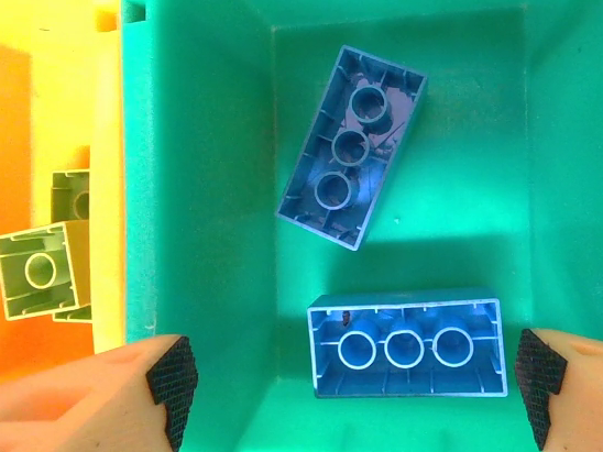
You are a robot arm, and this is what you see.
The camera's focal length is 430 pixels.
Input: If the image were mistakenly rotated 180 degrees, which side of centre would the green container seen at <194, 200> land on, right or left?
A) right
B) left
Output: A) right
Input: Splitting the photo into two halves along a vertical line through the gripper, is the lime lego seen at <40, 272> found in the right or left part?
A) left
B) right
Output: A) left
